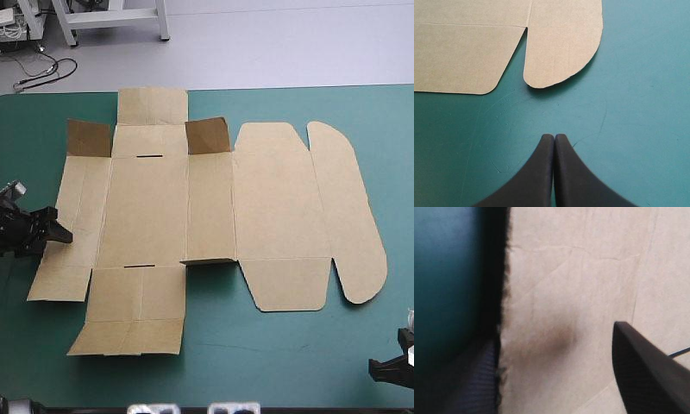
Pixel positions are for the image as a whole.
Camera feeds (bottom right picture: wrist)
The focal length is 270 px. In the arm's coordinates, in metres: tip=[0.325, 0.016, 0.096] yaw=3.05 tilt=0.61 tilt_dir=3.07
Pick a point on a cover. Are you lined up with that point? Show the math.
Cover: pixel (573, 280)
Going straight down, the gripper lands at: (547, 335)
Offset right in the image ≈ 0.016 m
Offset up in the image ≈ 0.023 m
Image right, in the arm's axes = (cos(yaw), sin(yaw)) = (cos(3.05), sin(3.05)) = (-0.996, 0.091)
Image up, in the arm's axes = (-sin(yaw), cos(yaw)) = (-0.091, -0.996)
Move = offset right * image right + offset up * image up = 0.016 * (-0.996, 0.091) + 0.023 * (-0.091, -0.996) = (-0.018, -0.021) m
New position = tip + move = (0.325, 0.016) + (-0.018, -0.021) = (0.307, -0.005) m
Length of the move = sqrt((-0.018)^2 + (-0.021)^2) = 0.028 m
Lined up (within 0.02 m)? 0.028 >= 0.02, so no
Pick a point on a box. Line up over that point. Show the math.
Box: pixel (573, 235)
Going straight down, the gripper lands at: (547, 335)
Offset right in the image ≈ 0.016 m
Offset up in the image ≈ 0.044 m
Image right, in the arm's axes = (cos(yaw), sin(yaw)) = (cos(3.05), sin(3.05)) = (-0.996, 0.091)
Image up, in the arm's axes = (-sin(yaw), cos(yaw)) = (-0.091, -0.996)
Move = offset right * image right + offset up * image up = 0.016 * (-0.996, 0.091) + 0.044 * (-0.091, -0.996) = (-0.020, -0.042) m
New position = tip + move = (0.325, 0.016) + (-0.020, -0.042) = (0.305, -0.026) m
Length of the move = sqrt((-0.020)^2 + (-0.042)^2) = 0.047 m
Lined up to begin with (within 0.02 m)? 0.047 >= 0.02, so no
